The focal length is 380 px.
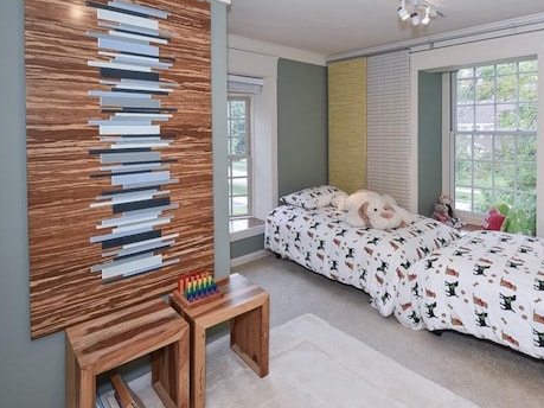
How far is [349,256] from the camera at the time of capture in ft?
10.6

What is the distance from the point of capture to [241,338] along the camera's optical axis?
97.6 inches

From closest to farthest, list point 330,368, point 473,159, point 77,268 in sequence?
point 77,268
point 330,368
point 473,159

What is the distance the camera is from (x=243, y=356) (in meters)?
2.42

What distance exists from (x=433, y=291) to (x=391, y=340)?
0.45m

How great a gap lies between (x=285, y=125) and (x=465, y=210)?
2.33m

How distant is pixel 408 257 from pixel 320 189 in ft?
5.68

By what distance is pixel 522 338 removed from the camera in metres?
2.09

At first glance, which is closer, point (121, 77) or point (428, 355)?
point (121, 77)

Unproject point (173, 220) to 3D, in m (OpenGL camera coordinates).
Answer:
(-0.57, -0.09, -2.29)

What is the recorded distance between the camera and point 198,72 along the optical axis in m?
2.34

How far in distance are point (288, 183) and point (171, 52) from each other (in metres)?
2.58

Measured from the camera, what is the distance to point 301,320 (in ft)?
9.56

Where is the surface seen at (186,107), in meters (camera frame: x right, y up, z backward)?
(-0.50, 0.57, -2.30)

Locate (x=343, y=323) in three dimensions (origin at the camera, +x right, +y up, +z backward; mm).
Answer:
(542, -900, -2867)

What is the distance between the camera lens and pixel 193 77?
2.32 meters

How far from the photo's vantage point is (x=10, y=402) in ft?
5.93

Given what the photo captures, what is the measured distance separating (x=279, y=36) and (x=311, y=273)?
244 cm

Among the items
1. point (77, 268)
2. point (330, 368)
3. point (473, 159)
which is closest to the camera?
point (77, 268)

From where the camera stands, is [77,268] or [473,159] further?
[473,159]

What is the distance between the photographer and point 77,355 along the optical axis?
1.66 m

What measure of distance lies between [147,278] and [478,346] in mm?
2153

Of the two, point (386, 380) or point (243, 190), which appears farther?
point (243, 190)
